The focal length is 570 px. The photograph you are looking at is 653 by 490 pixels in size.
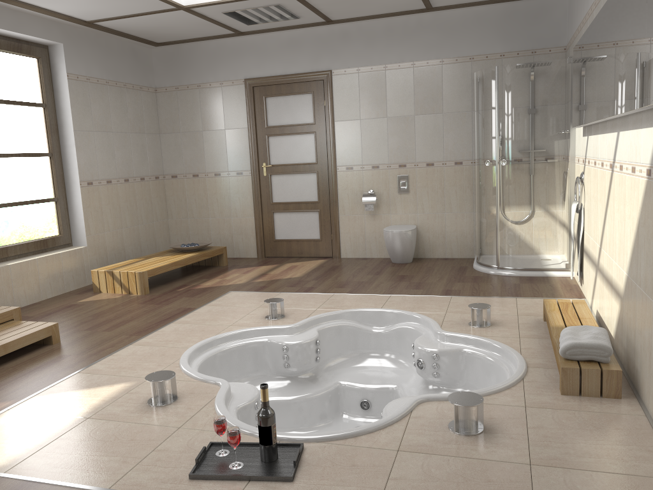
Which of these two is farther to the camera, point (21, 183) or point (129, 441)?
point (21, 183)

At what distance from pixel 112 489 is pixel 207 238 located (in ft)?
17.0

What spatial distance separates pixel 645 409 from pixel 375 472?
128cm

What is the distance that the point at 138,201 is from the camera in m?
6.67

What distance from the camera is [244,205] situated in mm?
6903

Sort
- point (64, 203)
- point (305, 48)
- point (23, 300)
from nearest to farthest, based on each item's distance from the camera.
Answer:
point (23, 300)
point (64, 203)
point (305, 48)

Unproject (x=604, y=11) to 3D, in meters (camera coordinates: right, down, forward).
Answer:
(1.48, -1.25, 3.01)

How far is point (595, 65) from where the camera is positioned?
3.31m

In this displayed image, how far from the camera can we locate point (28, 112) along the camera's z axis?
536 cm

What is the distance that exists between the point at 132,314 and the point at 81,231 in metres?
1.72

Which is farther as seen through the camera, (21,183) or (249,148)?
(249,148)

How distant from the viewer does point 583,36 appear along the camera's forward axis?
12.5 ft

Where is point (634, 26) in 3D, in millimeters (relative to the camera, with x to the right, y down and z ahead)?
(1267, -899, 2328)

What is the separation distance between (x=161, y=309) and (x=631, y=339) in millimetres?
3463

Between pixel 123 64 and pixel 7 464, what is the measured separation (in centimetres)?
514

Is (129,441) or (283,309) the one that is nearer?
(129,441)

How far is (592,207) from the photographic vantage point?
13.2ft

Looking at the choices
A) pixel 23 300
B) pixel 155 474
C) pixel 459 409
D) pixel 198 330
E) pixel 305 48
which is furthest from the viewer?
pixel 305 48

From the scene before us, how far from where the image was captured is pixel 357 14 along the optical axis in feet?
19.1

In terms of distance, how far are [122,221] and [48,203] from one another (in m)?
0.92

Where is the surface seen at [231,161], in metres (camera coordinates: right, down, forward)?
(-1.15, -1.02, 6.86)

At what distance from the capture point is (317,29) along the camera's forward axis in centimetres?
629

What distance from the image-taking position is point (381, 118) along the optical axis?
20.5 feet
